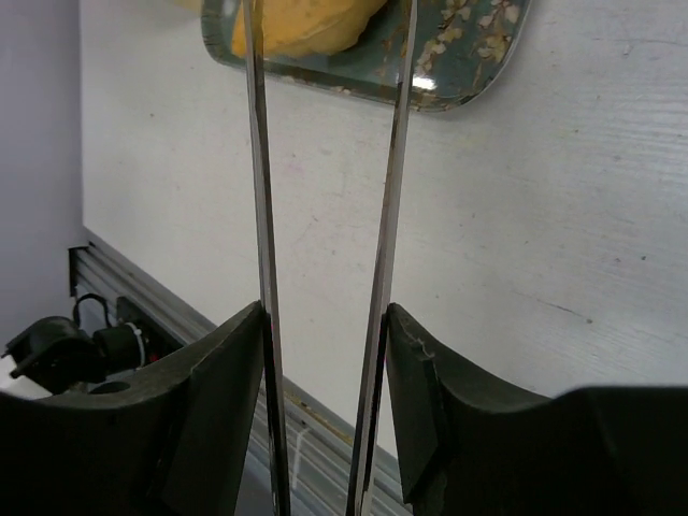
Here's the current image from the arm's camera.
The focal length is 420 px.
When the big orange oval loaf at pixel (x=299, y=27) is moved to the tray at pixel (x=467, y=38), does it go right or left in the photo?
right
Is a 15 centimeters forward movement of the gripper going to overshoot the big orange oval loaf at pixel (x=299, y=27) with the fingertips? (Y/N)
N
